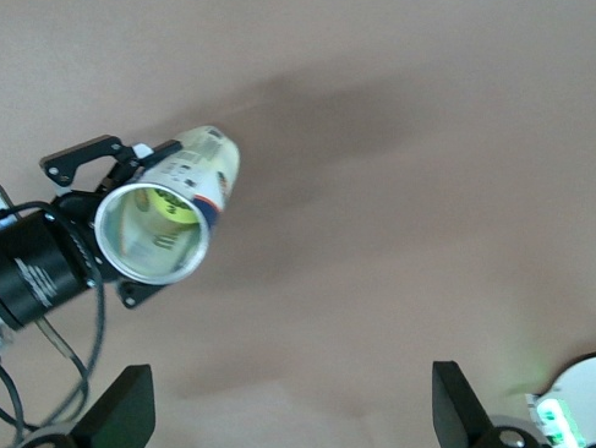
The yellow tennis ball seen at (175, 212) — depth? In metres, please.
Around 0.400 m.
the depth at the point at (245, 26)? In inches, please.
Around 19.7 in.
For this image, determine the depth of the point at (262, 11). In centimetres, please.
Around 49.0 cm.
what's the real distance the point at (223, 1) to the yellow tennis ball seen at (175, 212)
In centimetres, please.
Around 24.3 cm.
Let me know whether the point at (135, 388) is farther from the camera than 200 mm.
No.
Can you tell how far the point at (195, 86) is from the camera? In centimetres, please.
Around 53.9 cm.
